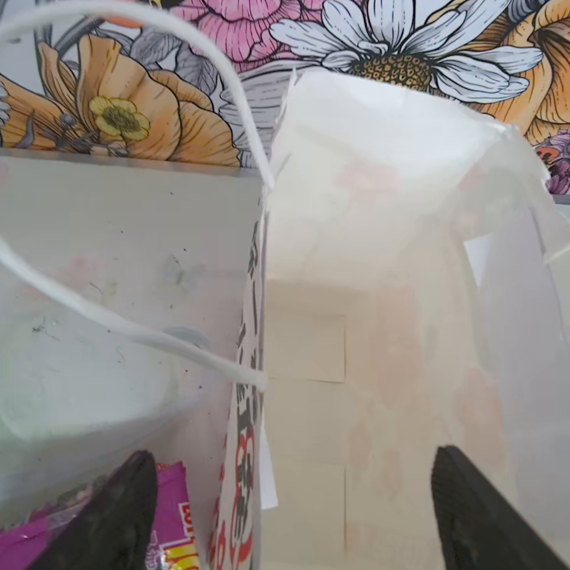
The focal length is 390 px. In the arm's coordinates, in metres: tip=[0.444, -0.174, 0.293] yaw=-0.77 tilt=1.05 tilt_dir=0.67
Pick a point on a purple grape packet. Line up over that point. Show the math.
Purple grape packet: at (171, 549)
Going straight down, the gripper lands at: (268, 488)
Error right in the image ≈ -0.032 m
Error up in the image ≈ -0.023 m
Image right, in the arm's axes = (cos(yaw), sin(yaw)) = (cos(-0.77), sin(-0.77)) = (0.718, -0.696)
Image up, in the arm's axes = (-sin(yaw), cos(yaw)) = (0.696, 0.718)
Move = error right · image right + error up · image up = -0.032 · (0.718, -0.696) + (-0.023) · (0.696, 0.718) = (-0.039, 0.006) m
New position = tip + move = (0.444, -0.174) + (-0.039, 0.006) = (0.405, -0.168) m
Length of the move = √((-0.039)² + 0.006²) = 0.039 m
Lined up already (within 0.02 m)? 0.039 ≥ 0.02, so no
